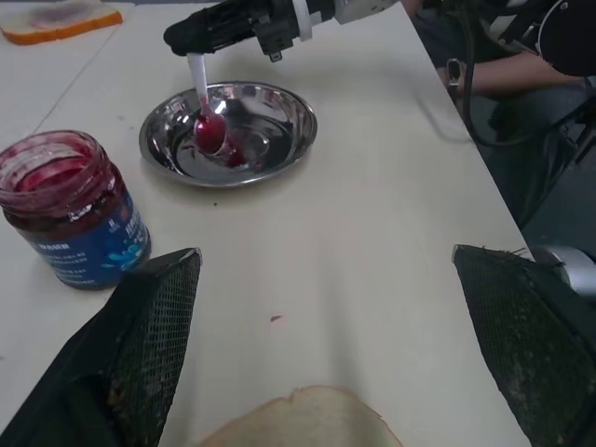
(1) How far does the camera sit from the point at (x=436, y=223) in cm?
Solution: 24.7
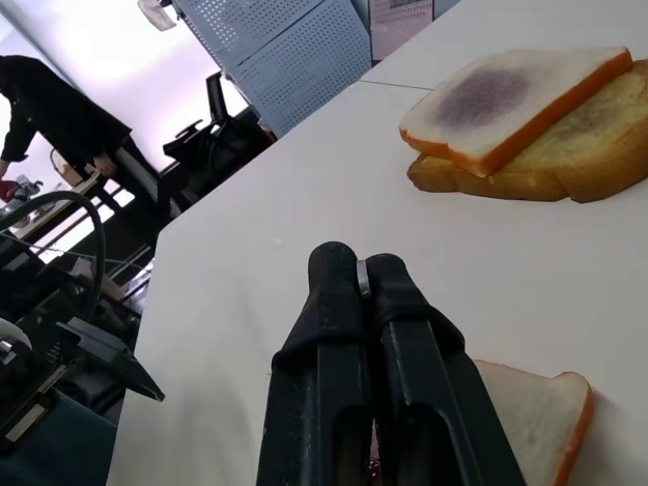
(2) How far does the camera sit from the point at (x=485, y=337) in cm?
Solution: 17.8
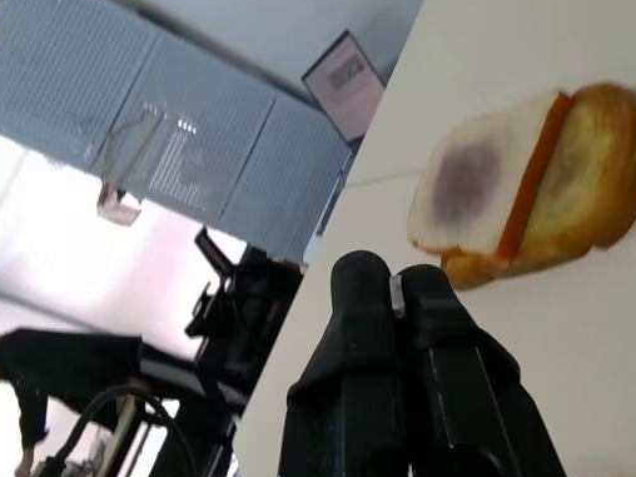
(3) How far does the camera sit from the point at (x=133, y=85) in cm?
Solution: 143.9
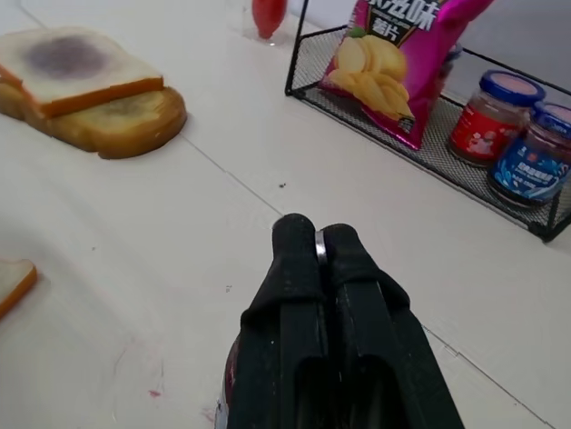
(4) How far does the camera sit from the point at (x=223, y=157) in cm?
Solution: 29.7
